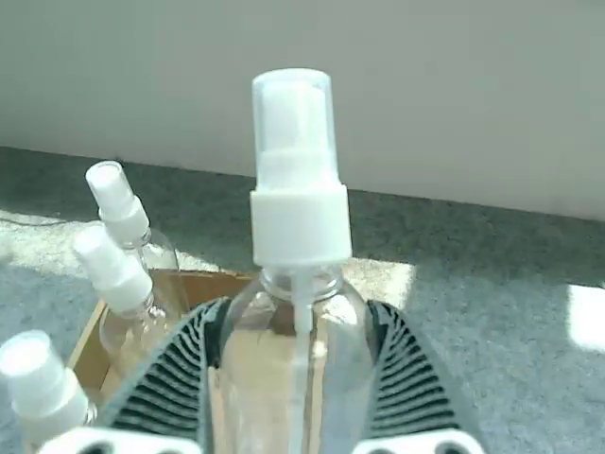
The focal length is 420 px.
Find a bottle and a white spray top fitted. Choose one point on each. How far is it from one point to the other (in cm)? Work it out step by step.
Bottle: pixel (51, 404), depth ~ 15.5 cm
White spray top fitted: pixel (118, 276), depth ~ 19.6 cm
Difference in the image plane ~ 4.2 cm
Depth difference = 19.6 - 15.5 = 4.1 cm
Total distance = sqrt(difference in the image plane**2 + depth difference**2) = sqrt(4.2**2 + 4.1**2) = 5.9 cm
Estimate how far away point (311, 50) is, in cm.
36.8
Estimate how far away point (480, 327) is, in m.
0.337
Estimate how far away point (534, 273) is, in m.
0.382
